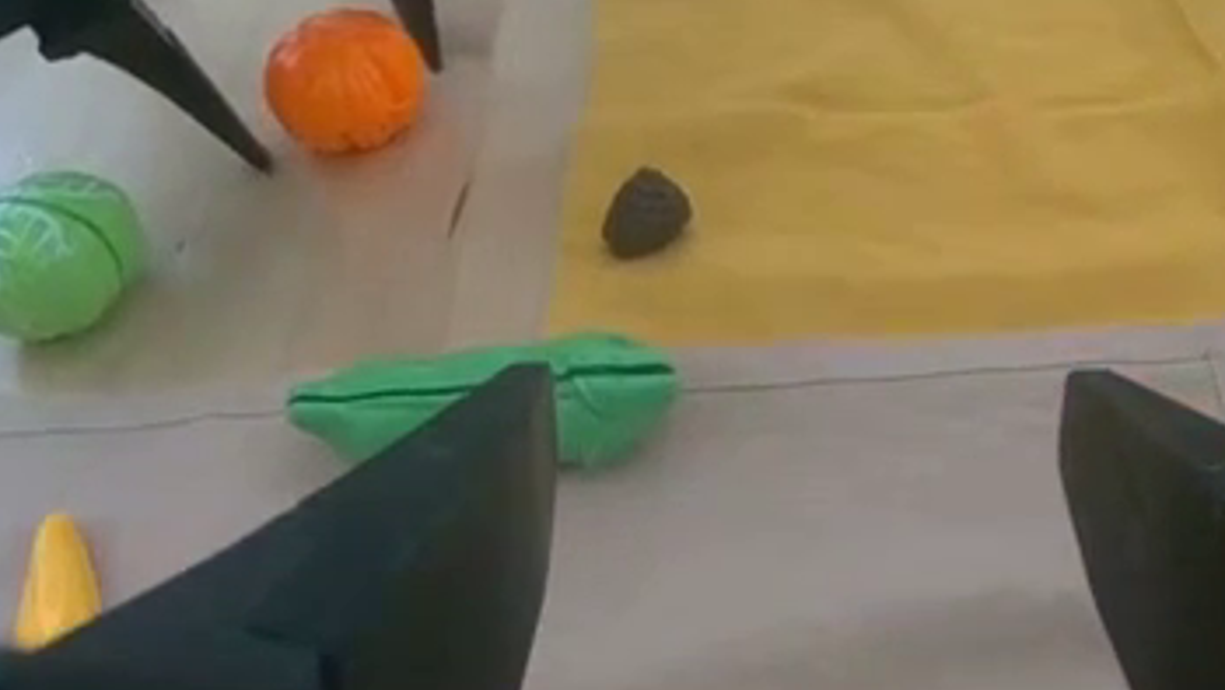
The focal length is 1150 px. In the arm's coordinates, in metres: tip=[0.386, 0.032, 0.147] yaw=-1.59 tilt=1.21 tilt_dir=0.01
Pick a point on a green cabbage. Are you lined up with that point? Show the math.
Green cabbage: pixel (40, 257)
Where the gripper would land, going straight down: below the picture
Offset right in the picture ≈ -0.203 m
Offset up in the picture ≈ 0.159 m
Picture right, in the arm's axes = (cos(yaw), sin(yaw)) = (cos(-1.59), sin(-1.59)) = (-0.019, -1.000)
Picture up, in the arm's axes = (-sin(yaw), cos(yaw)) = (1.000, -0.019)
Move = offset right · picture right + offset up · picture up = -0.203 · (-0.019, -1.000) + 0.159 · (1.000, -0.019) = (0.163, 0.200) m
Target = tip + move = (0.386, 0.032) + (0.163, 0.200) = (0.549, 0.232) m
Distance to move = √(0.163² + 0.200²) = 0.258 m
Lined up (within 0.02 m)? 0.258 ≥ 0.02, so no
